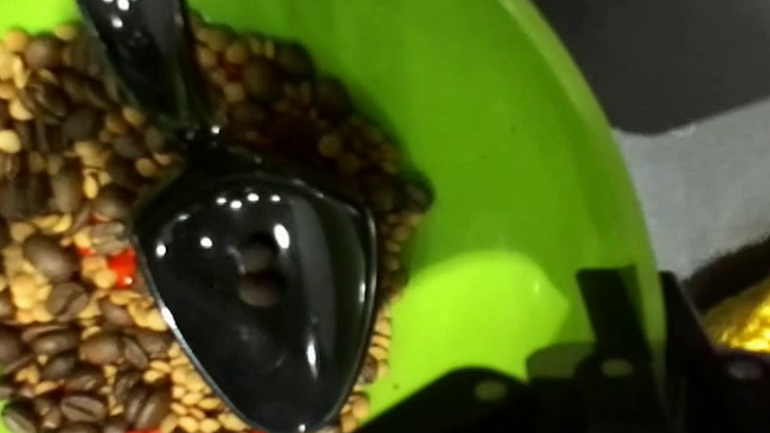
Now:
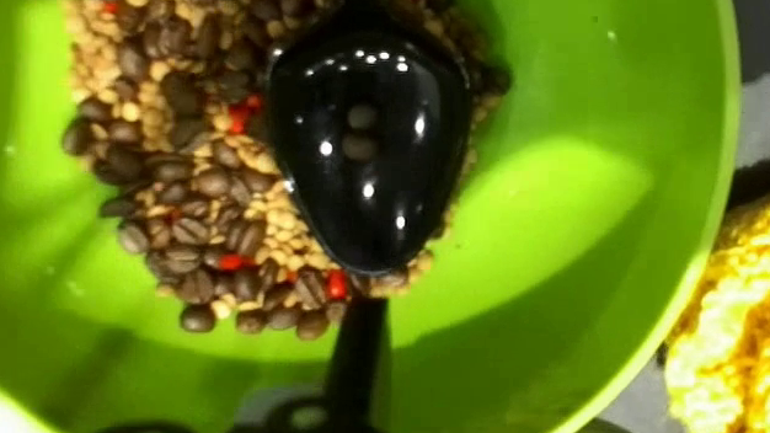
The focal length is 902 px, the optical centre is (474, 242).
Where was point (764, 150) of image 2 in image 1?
[749, 234]
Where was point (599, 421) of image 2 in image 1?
out of view
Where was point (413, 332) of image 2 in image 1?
out of view
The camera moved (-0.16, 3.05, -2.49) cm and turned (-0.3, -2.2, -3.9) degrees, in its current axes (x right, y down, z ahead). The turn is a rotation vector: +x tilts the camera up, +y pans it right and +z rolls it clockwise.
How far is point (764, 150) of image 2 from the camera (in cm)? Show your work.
In image 1: (749, 234)
Lens distortion: small
Corrected for the turn = (749, 234) rotated by (0.3, 2.2, 3.9) degrees = (787, 249)
Shift in y = 249 - 150 = 99 px
Pixels from centre = 249 - 242 = 7 px
Depth = (focal length * move down - pixels from centre * move ahead) / shift = (902 * 3.05 - 7 * (-2.49)) / 99 = (2751.1 - (-17.43)) / 99 = 2768.53 / 99 = 28.0 cm
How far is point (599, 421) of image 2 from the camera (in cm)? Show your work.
In image 1: out of view, so can't triangulate
Depth by eye ≈ 30.2 cm
